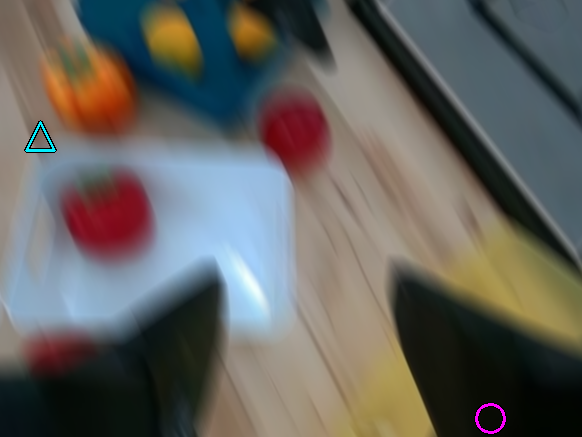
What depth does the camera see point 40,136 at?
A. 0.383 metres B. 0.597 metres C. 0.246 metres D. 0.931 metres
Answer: A.
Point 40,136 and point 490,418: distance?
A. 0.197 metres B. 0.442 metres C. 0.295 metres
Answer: B.
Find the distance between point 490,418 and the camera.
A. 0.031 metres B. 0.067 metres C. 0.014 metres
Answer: B.
